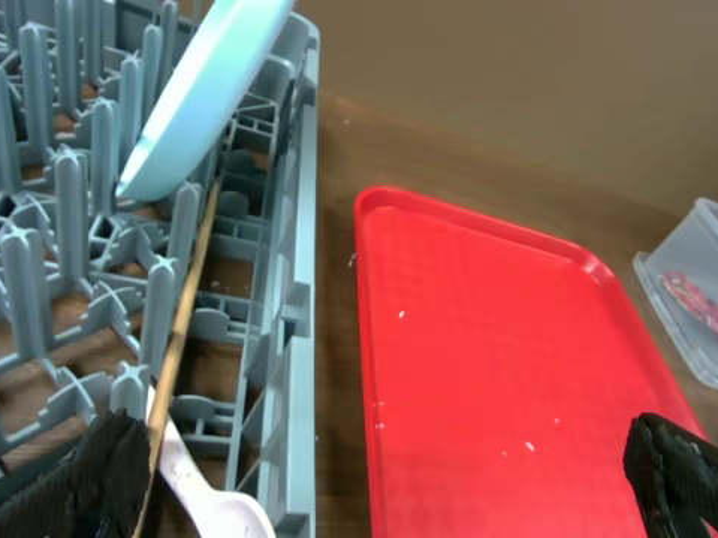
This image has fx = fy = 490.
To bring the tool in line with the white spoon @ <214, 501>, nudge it left.
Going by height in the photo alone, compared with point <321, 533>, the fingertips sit higher.
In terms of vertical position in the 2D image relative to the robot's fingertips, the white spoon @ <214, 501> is further down.
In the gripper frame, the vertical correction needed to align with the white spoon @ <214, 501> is 7 centimetres down.
